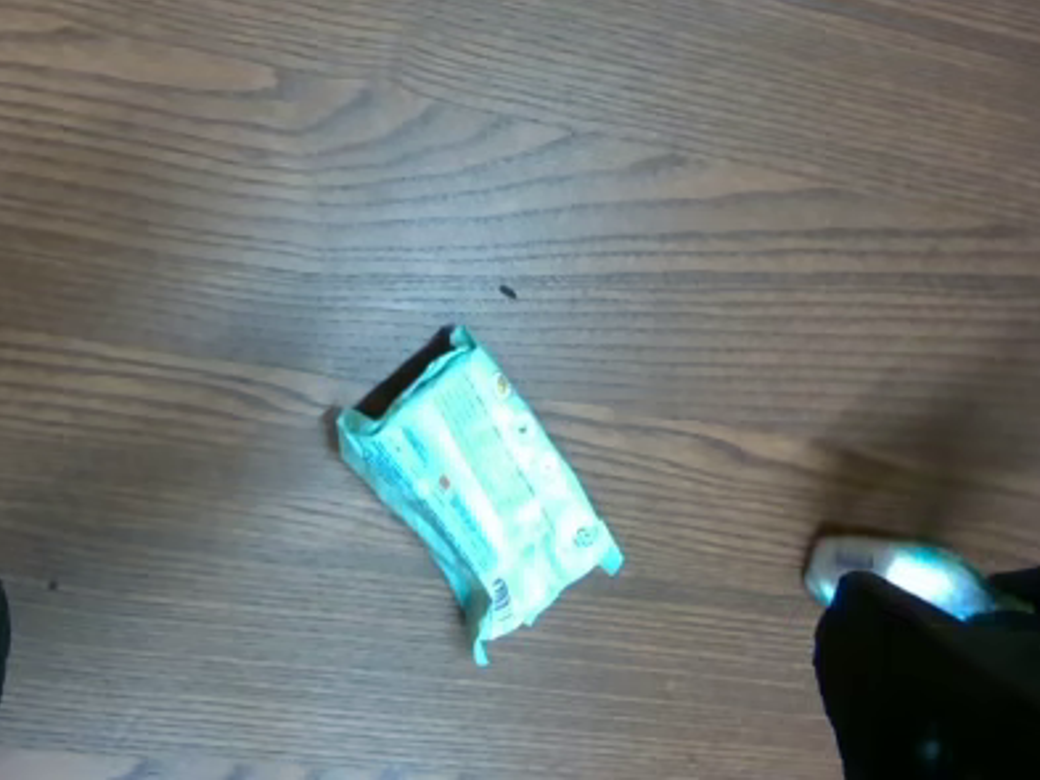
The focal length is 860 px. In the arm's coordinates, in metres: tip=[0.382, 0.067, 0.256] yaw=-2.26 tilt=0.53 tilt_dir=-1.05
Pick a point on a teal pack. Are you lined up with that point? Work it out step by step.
Teal pack: at (459, 461)
Going straight down, the gripper lands at: (273, 411)
Gap right in the image: about 0.071 m
Gap up in the image: about -0.018 m
Image right, in the arm's axes = (cos(yaw), sin(yaw)) = (cos(-2.26), sin(-2.26)) = (-0.636, -0.772)
Image up, in the arm's axes = (-sin(yaw), cos(yaw)) = (0.772, -0.636)
Move = gap right * image right + gap up * image up = 0.071 * (-0.636, -0.772) + (-0.018) * (0.772, -0.636) = (-0.059, -0.043) m
Goal = tip + move = (0.382, 0.067) + (-0.059, -0.043) = (0.323, 0.024) m
Length of the move = sqrt((-0.059)^2 + (-0.043)^2) = 0.073 m
Lined up (within 0.02 m)? 0.073 >= 0.02, so no
